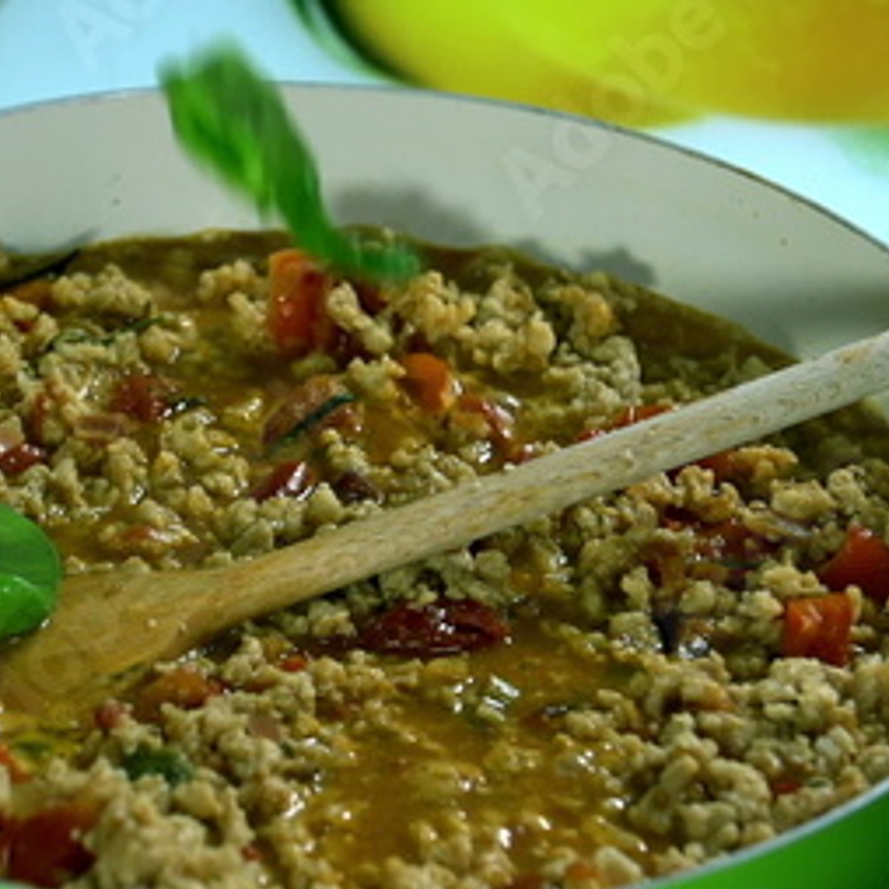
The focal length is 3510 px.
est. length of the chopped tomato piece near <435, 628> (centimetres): 2.6
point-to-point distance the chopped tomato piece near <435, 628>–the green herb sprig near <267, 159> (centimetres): 9.5
